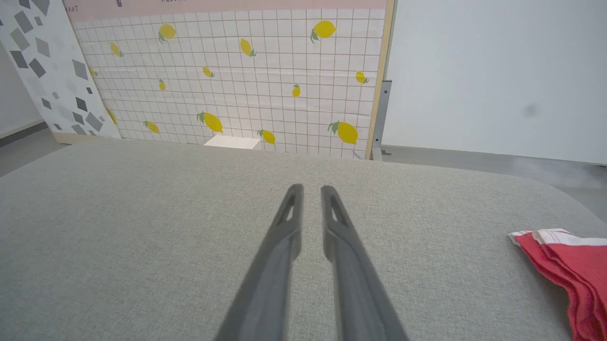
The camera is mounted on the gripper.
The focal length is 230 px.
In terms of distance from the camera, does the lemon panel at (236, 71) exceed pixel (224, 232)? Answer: yes
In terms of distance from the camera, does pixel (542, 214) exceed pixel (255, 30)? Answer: no
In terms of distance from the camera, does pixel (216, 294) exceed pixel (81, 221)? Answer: no
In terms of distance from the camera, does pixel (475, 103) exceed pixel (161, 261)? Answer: yes
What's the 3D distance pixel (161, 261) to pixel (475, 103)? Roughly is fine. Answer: about 46 inches
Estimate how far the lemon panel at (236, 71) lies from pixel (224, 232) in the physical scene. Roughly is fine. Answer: about 31 inches
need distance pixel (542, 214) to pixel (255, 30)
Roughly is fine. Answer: about 35 inches
